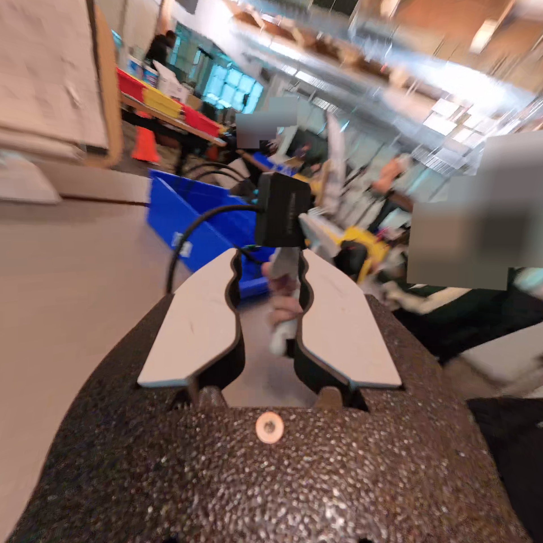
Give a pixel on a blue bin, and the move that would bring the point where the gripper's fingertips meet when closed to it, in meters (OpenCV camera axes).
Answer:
[175,213], offset (-0.168, -0.092, 0.257)

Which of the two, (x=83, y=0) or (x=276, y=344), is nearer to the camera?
(x=276, y=344)

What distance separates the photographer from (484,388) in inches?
110.70

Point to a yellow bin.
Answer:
[361, 237]

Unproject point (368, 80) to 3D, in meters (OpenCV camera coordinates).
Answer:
(1.993, -3.914, 4.661)

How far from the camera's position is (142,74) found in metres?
1.904

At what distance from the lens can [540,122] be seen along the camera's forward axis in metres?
2.758

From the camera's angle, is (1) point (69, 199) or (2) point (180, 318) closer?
(2) point (180, 318)

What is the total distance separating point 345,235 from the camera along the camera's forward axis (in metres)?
1.477

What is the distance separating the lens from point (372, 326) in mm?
78

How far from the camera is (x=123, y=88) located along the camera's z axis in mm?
1423

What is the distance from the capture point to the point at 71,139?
32.7 centimetres

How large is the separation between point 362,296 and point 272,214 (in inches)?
4.72

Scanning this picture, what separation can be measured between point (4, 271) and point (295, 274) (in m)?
0.319

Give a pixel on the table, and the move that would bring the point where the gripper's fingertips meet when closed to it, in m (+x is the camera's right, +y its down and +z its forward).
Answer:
(73, 279), offset (-0.244, 0.021, 0.138)

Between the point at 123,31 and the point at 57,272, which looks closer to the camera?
the point at 57,272

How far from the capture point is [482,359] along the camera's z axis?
3.126m

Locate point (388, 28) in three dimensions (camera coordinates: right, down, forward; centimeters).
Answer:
(140.3, -292.4, 274.0)

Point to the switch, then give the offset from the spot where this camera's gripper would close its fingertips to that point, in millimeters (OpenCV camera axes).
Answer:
(282, 212), offset (10, -41, 56)

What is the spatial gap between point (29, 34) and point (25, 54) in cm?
2.6

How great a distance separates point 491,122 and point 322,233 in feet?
16.612
